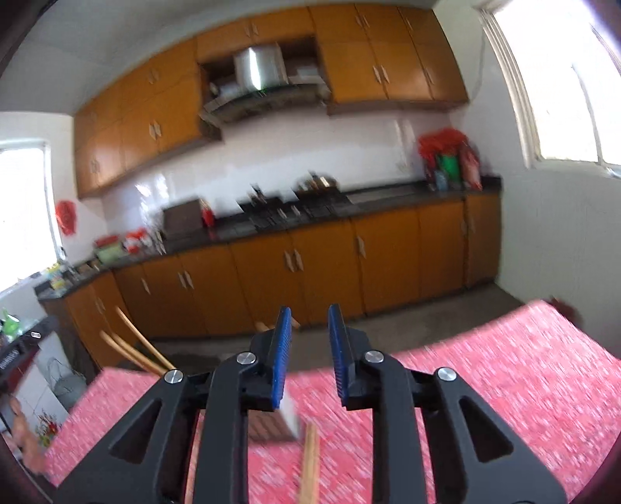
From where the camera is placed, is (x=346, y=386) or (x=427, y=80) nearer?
(x=346, y=386)

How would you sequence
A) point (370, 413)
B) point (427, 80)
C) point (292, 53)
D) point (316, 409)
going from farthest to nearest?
1. point (292, 53)
2. point (427, 80)
3. point (316, 409)
4. point (370, 413)

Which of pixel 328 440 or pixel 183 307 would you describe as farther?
pixel 183 307

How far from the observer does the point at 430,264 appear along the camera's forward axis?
1.43 m

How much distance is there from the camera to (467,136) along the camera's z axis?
4.898 ft

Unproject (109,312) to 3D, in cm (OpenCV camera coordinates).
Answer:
(-155.2, 46.8, 132.4)

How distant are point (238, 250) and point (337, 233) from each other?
0.60m

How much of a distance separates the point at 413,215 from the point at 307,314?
3.016ft

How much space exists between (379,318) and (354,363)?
63.10 inches

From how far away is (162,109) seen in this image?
4.317 feet

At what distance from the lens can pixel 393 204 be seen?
4.450 ft

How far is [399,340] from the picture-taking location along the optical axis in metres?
1.29

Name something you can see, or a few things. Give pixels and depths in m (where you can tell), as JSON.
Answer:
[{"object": "brown holder", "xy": [272, 427], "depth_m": 0.269}, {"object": "chopsticks", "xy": [311, 461]}]

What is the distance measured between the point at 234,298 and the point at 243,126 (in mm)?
1352

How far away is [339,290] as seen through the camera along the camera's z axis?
1.48m

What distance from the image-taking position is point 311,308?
4.982 feet

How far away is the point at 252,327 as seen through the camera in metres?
1.56

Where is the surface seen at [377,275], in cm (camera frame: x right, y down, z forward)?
(41.9, 14.5, 145.3)
